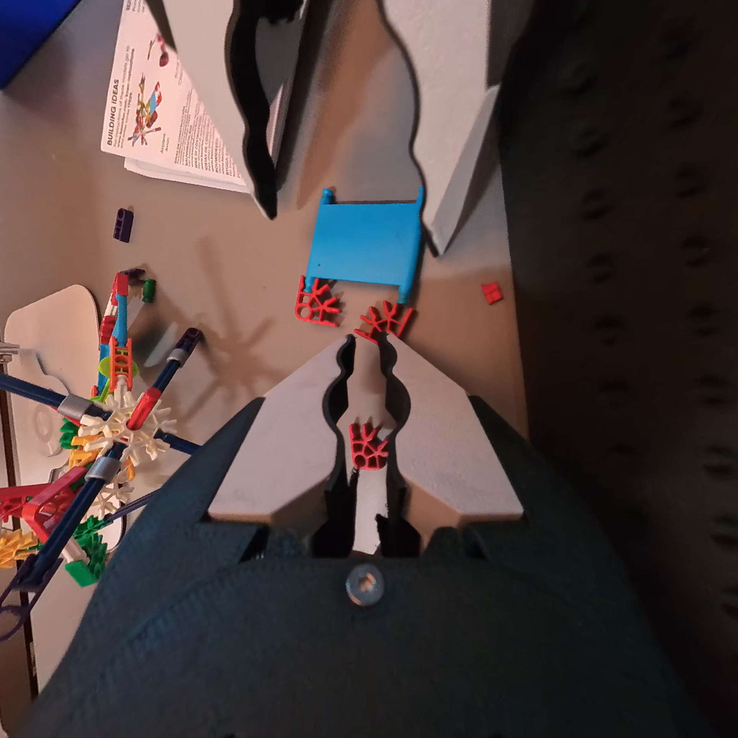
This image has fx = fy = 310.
- Depth of the red connector near (368, 446) from the viewer? Answer in a sentence.
- The camera's distance to the red connector near (368, 446) comes out to 0.163 metres.
- What is the distance between the camera and the grey table near (239, 287)? Answer in a sentence.
- The grey table near (239, 287) appears at a camera distance of 0.197 metres.
- Looking at this photo, what's the depth of the multicoloured rod-and-connector model near (112, 423)? Answer in a sentence.
- The depth at the multicoloured rod-and-connector model near (112, 423) is 0.145 metres.
- How far is the multicoloured rod-and-connector model near (112, 423) from the blue panel near (365, 243)? Answer in a sentence.
- From the multicoloured rod-and-connector model near (112, 423) to the blue panel near (365, 243) it is 0.147 metres.
- Check which of the printed instruction sheet near (160, 115) and the blue panel near (365, 243) is farther from the camera. Answer in a sentence.
- Seen from the camera, of the printed instruction sheet near (160, 115) and the blue panel near (365, 243) the further one is the printed instruction sheet.
- Depth to the pale board near (44, 327), please. Answer in a sentence.
- Seen from the camera, the pale board near (44, 327) lies at a depth of 0.288 metres.
